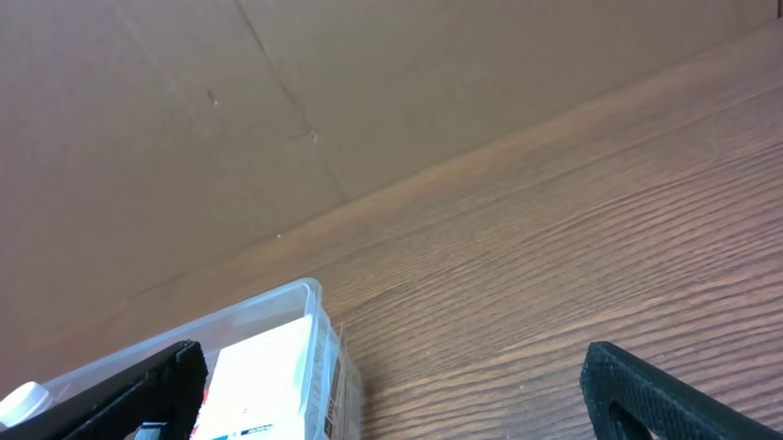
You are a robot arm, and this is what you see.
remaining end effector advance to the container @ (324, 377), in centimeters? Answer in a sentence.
The forward distance from the fingertips along the approach axis to the container @ (324, 377) is 12.2 cm.

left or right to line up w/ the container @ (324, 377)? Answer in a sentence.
Relative to the end effector, the container @ (324, 377) falls on the left.

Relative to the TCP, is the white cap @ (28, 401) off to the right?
No

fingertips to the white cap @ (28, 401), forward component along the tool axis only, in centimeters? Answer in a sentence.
The forward offset of the white cap @ (28, 401) from the gripper's fingertips along the gripper's pointing direction is 14.8 cm.

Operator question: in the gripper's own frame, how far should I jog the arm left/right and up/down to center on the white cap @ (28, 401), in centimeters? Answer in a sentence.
In the gripper's frame, pointing the fingers straight at the white cap @ (28, 401) calls for a shift of 28.4 cm left and 18.9 cm down.

